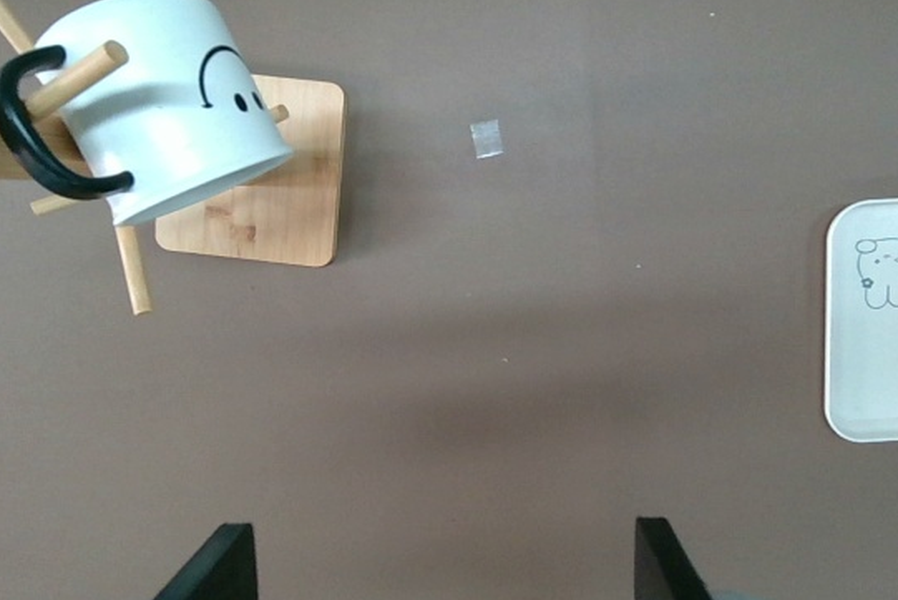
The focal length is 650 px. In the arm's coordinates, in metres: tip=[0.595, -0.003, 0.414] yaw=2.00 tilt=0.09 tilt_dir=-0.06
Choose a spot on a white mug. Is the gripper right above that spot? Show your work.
White mug: at (173, 130)
Spot straight below the gripper: (497, 283)
Offset right in the image ≈ -0.136 m
Offset up in the image ≈ 0.115 m
Image right, in the arm's axes = (cos(yaw), sin(yaw)) = (cos(2.00), sin(2.00)) = (-0.416, 0.909)
Image up, in the arm's axes = (-sin(yaw), cos(yaw)) = (-0.909, -0.416)
Move = offset right × image right + offset up × image up = -0.136 × (-0.416, 0.909) + 0.115 × (-0.909, -0.416) = (-0.048, -0.171) m
Target = tip + move = (0.595, -0.003) + (-0.048, -0.171) = (0.547, -0.174) m
Distance to move = √((-0.048)² + (-0.171)²) = 0.178 m
Lined up (within 0.02 m)? 0.178 ≥ 0.02, so no
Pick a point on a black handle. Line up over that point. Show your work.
Black handle: at (7, 108)
Spot straight below the gripper: (497, 283)
Offset right in the image ≈ -0.184 m
Offset up in the image ≈ 0.122 m
Image right, in the arm's axes = (cos(yaw), sin(yaw)) = (cos(2.00), sin(2.00)) = (-0.416, 0.909)
Image up, in the arm's axes = (-sin(yaw), cos(yaw)) = (-0.909, -0.416)
Move = offset right × image right + offset up × image up = -0.184 × (-0.416, 0.909) + 0.122 × (-0.909, -0.416) = (-0.034, -0.218) m
Target = tip + move = (0.595, -0.003) + (-0.034, -0.218) = (0.561, -0.221) m
Distance to move = √((-0.034)² + (-0.218)²) = 0.221 m
Lined up already (within 0.02 m)? 0.221 ≥ 0.02, so no
